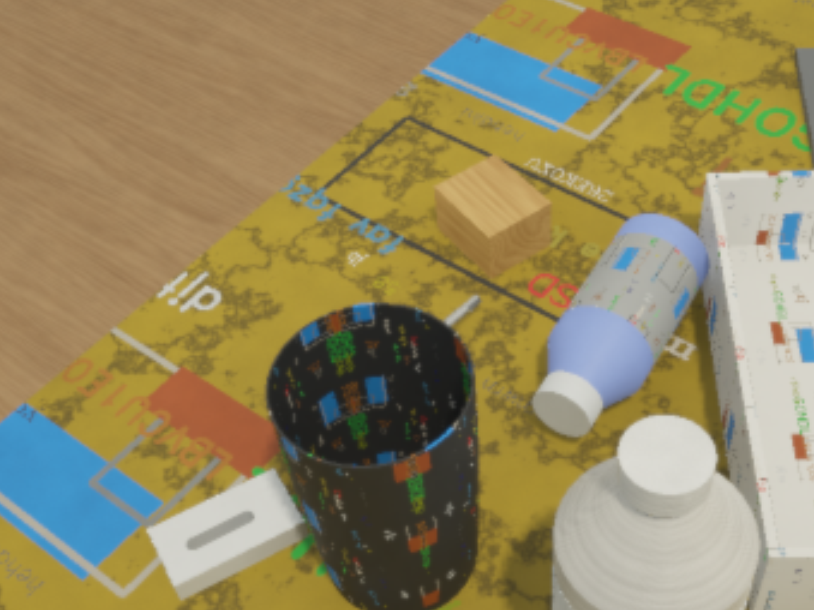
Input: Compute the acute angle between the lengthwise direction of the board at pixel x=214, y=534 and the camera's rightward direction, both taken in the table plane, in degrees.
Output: 28 deg
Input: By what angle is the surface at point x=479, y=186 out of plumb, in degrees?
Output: 90 deg
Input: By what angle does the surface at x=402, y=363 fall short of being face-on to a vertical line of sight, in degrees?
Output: 89 deg
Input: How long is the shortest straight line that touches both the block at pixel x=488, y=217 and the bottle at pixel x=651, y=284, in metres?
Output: 0.040 meters
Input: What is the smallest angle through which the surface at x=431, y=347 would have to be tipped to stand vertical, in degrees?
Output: 1 deg
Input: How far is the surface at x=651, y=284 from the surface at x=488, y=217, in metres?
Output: 0.104 meters
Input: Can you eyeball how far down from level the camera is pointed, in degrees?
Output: 47 deg
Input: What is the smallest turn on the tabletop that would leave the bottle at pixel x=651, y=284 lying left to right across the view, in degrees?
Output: 59 deg
